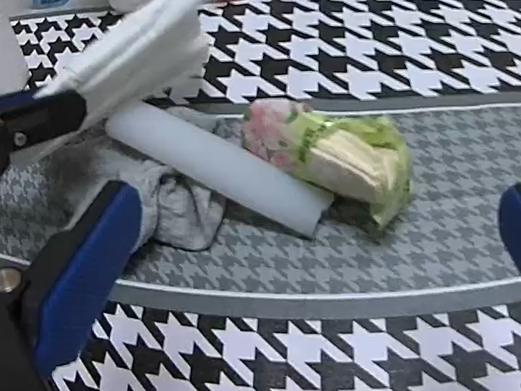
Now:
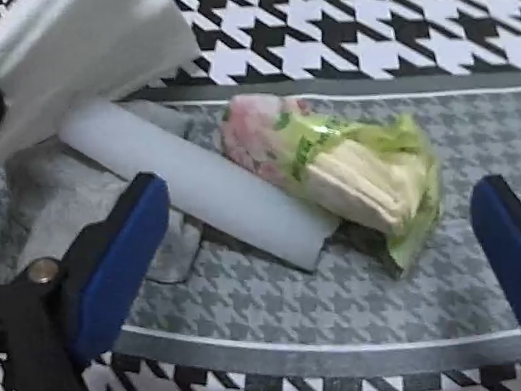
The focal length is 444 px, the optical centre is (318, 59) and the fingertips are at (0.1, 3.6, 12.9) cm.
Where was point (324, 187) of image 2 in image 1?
[323, 164]
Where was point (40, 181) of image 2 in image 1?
[87, 171]
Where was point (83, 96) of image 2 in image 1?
[129, 104]
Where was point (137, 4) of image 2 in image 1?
[187, 43]
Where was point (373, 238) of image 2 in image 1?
[359, 214]
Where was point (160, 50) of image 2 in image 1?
[192, 70]
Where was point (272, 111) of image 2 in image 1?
[284, 110]
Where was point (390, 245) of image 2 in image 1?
[373, 212]
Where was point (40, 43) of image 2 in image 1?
[120, 67]
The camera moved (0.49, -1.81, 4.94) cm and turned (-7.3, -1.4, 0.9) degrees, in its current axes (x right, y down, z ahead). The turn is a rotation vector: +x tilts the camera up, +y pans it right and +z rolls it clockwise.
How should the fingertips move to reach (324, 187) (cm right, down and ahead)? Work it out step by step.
In image 1: (323, 164)
Lens distortion: small
Without the rotation = (323, 164) rotated by (7.3, 1.4, -0.9) degrees = (335, 106)
Shift in y = 106 - 187 = -81 px
Pixels from centre = 106 - 59 = 47 px
Depth = (focal length * move down - pixels from centre * move ahead) / shift = (444 * (-1.81) - 47 * 4.94) / (-81) = (-803.64 - 232.18) / (-81) = -1035.82 / (-81) = 12.8 cm
Right of the camera = (x - centre x) * depth / focal length = (324 - 318) * 12.8 / 444 = 0.2 cm
Down from the camera = (y - centre y) * depth / focal length = (187 - 59) * 12.8 / 444 = 3.7 cm
From the fingertips = (right, down, depth) - fingertips = (0.2, 3.7, 12.8) - (0.1, 3.6, 12.9) = (0.1, 0.1, -0.1) cm
Would the fingertips close on that exact spot? yes
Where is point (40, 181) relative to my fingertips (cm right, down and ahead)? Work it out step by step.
In image 1: (87, 171)
Lens distortion: too large to triangulate
Depth: about 15.0 cm
Right of the camera: about -11.4 cm
Down from the camera: about 5.0 cm
From the fingertips = (right, down, depth) - fingertips = (-11.4, 5.0, 15.0) - (0.1, 3.6, 12.9) = (-11.5, 1.4, 2.1) cm
Would the fingertips close on that exact spot? no
